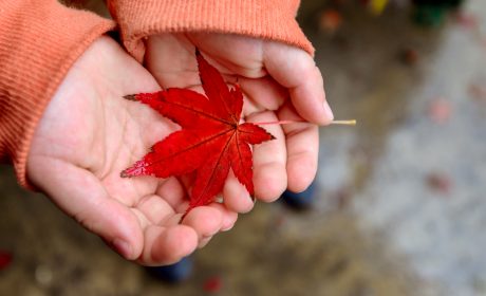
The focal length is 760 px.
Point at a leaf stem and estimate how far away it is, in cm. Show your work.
Pixel: (295, 122)
Opposite edges: (255, 123), (355, 123)
Size in pixels = 355 - 255 = 100 px
Real size ≈ 5.0 cm
Distance = focal length * real size / size in pixels = 760 * 5.0 / 100 = 38.0 cm
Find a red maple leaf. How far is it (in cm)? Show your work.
Pixel: (202, 136)
Opposite edges: (202, 56), (202, 204)
Size in pixels = 204 - 56 = 148 px
Real size ≈ 7.0 cm
Distance = focal length * real size / size in pixels = 760 * 7.0 / 148 = 35.9 cm
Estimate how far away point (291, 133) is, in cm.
39.2
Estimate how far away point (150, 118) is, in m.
0.383
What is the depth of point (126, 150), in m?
0.376
